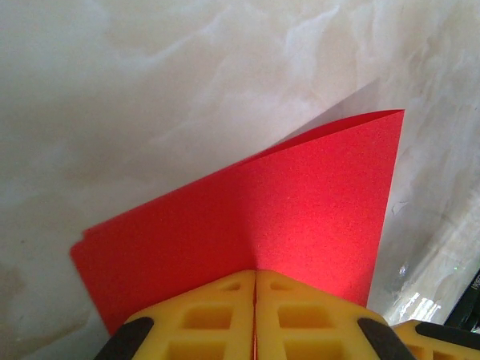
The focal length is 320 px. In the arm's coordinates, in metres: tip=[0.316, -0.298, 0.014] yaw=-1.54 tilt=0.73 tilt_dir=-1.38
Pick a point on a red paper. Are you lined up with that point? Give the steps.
Red paper: pixel (296, 211)
Where the gripper would land if lowered vertically: (252, 284)
Gap right in the picture: about 0.015 m
Gap up in the picture: about 0.021 m
Picture right, in the arm's axes = (cos(yaw), sin(yaw)) = (cos(-1.54), sin(-1.54)) = (0.031, -1.000)
Picture up, in the arm's axes = (-sin(yaw), cos(yaw)) = (1.000, 0.031)
Move = gap right * picture right + gap up * picture up = 0.015 * (0.031, -1.000) + 0.021 * (1.000, 0.031) = (0.021, -0.014) m
New position = tip + move = (0.316, -0.298) + (0.021, -0.014) = (0.337, -0.312) m
Distance to move = sqrt(0.021^2 + (-0.014)^2) = 0.025 m
Lined up (within 0.02 m)? 0.025 >= 0.02, so no
